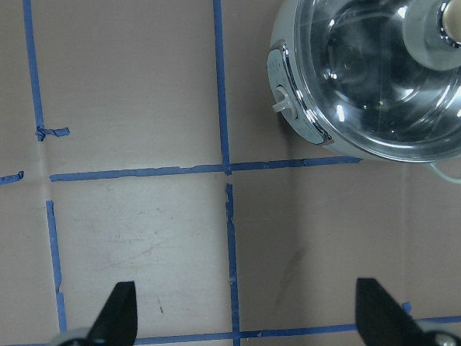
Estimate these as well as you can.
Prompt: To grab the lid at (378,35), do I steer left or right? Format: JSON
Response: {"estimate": "right"}

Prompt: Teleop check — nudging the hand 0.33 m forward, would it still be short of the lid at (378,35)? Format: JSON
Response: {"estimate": false}

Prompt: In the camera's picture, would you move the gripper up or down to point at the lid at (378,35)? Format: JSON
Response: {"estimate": "up"}

